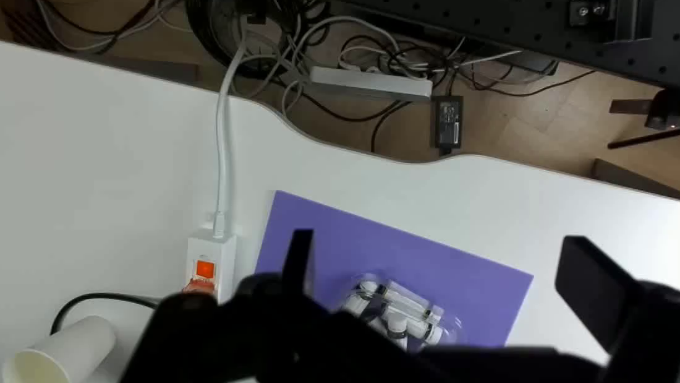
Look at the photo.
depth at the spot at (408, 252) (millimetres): 548
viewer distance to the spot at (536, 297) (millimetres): 538
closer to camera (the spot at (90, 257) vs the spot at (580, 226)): spot at (580, 226)
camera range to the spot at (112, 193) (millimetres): 594
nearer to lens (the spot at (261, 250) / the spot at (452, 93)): spot at (261, 250)
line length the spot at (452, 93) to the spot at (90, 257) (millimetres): 940
